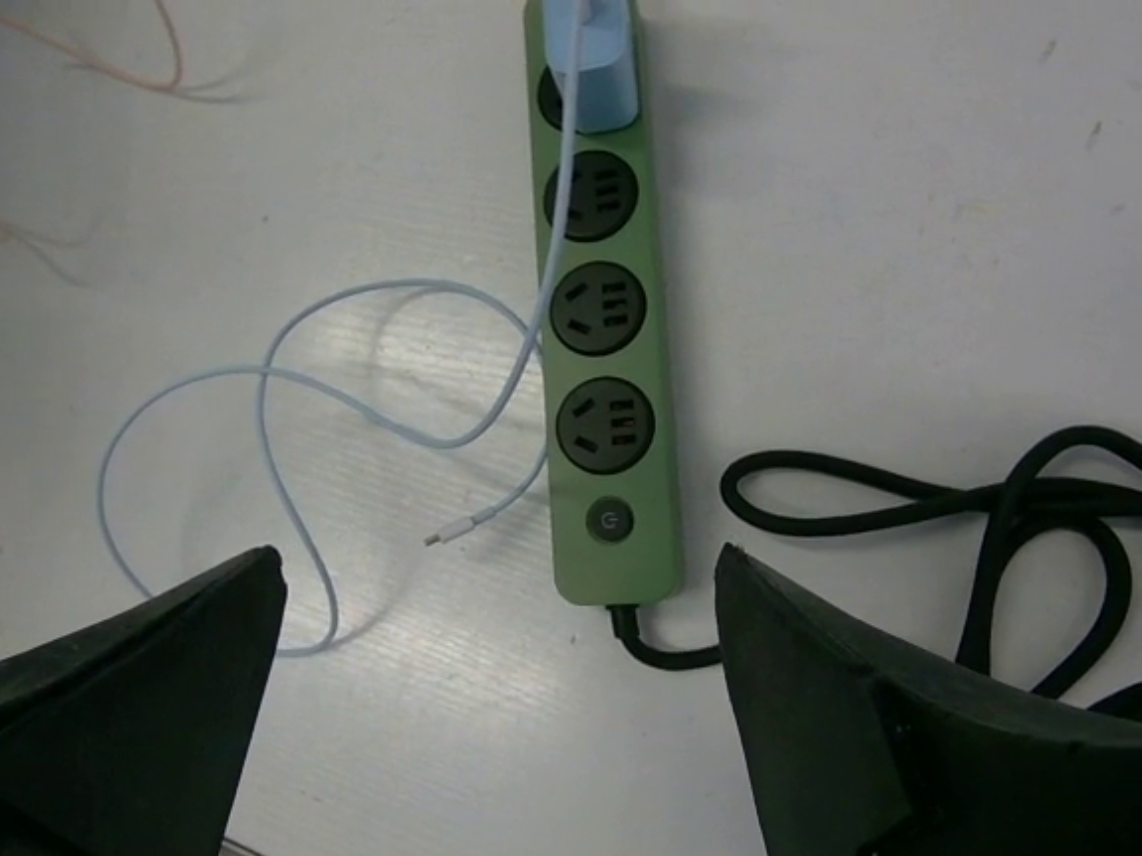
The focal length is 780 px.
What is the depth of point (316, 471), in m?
0.355
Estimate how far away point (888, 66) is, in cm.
30.1
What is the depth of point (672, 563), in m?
0.279
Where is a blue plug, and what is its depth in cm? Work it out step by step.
Location: (610, 70)
Opposite edges: (551, 68), (636, 63)
Size in the image = √((636 − 551)² + (68 − 63)²) = 85 px
Real size ≈ 3.0 cm
Distance from the camera = focal length × real size ÷ size in the image = 780 × 3.0 ÷ 85 = 27.5 cm
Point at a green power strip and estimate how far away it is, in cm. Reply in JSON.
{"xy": [606, 352], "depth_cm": 29.2}
